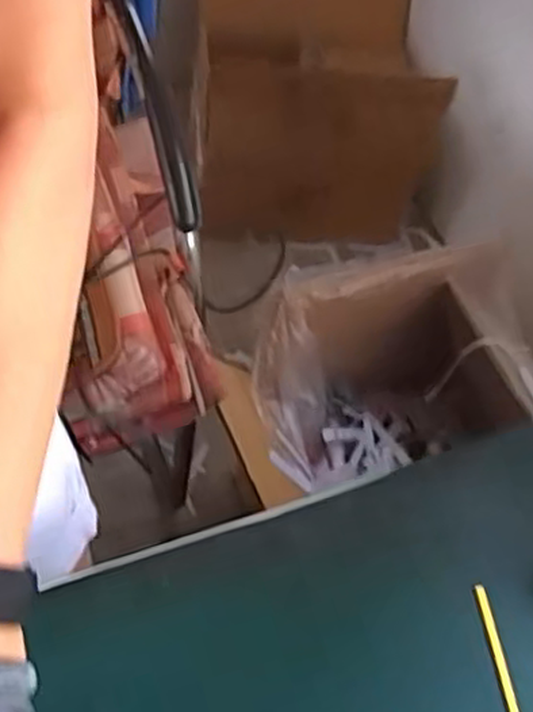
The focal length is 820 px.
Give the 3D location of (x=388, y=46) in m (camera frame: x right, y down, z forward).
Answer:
(0.206, -0.527, 1.519)

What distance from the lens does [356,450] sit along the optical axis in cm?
108.3

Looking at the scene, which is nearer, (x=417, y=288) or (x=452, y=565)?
(x=452, y=565)

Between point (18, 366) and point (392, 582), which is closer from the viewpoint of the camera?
point (18, 366)

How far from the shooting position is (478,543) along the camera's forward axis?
0.490 m

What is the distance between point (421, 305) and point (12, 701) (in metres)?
0.912

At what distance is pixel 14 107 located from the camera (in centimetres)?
28.0

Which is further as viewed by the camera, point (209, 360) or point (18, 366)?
point (209, 360)

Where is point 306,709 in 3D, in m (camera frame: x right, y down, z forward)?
(0.022, 0.195, 0.434)

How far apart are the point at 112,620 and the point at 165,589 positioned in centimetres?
3.6

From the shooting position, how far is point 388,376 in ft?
3.894

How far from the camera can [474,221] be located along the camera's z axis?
4.775 feet

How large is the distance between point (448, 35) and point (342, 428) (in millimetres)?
752

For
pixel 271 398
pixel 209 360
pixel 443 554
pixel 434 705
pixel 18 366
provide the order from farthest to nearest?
pixel 271 398
pixel 209 360
pixel 443 554
pixel 434 705
pixel 18 366

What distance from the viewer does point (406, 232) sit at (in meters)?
1.559

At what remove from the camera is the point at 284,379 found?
1020 millimetres

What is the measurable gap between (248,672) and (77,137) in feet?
0.973

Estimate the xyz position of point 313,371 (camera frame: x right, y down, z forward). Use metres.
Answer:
(0.057, 0.022, 1.035)

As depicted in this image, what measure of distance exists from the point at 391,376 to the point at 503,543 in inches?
27.40

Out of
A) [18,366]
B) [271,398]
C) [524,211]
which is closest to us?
[18,366]

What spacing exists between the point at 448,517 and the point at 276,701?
0.152m

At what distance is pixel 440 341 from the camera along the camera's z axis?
1.078 m

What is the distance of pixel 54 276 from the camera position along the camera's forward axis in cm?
30.0
